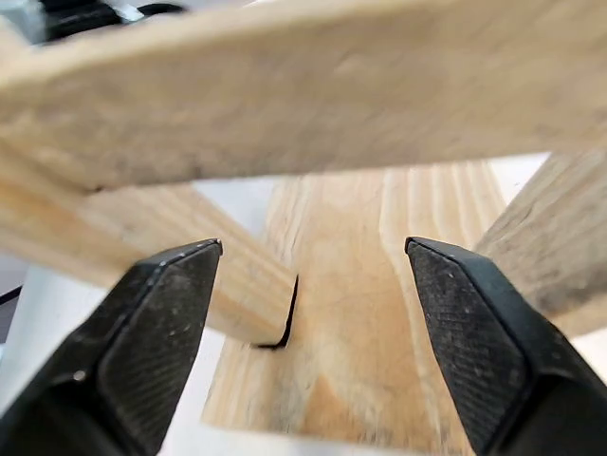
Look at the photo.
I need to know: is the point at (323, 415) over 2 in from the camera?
yes
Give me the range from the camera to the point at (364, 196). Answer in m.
0.209 m
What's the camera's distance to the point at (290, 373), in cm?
14.5 cm
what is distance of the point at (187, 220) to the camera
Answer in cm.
10.4 cm
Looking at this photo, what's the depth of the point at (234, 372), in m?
0.156 m
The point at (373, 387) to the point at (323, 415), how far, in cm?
2.5 cm
